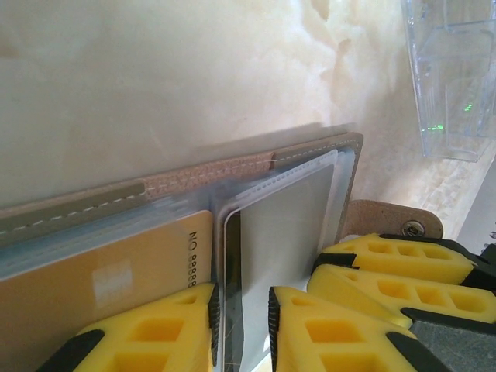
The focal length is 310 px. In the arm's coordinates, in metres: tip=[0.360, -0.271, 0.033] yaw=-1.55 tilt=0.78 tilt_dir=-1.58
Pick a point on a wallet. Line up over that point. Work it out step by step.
Wallet: at (243, 224)
Going straight down, the gripper lands at: (229, 287)
Offset right in the image ≈ 0.007 m
Offset up in the image ≈ 0.021 m
Image right, in the arm's axes = (cos(yaw), sin(yaw)) = (cos(-1.55), sin(-1.55)) = (0.021, -1.000)
Image up, in the arm's axes = (-sin(yaw), cos(yaw)) = (1.000, 0.021)
Move = offset right * image right + offset up * image up = 0.007 * (0.021, -1.000) + 0.021 * (1.000, 0.021) = (0.021, -0.007) m
Goal = tip + move = (0.360, -0.271) + (0.021, -0.007) = (0.381, -0.278) m
Length of the move = sqrt(0.021^2 + (-0.007)^2) = 0.022 m
Lined up before moving (within 0.02 m)? 0.022 >= 0.02, so no
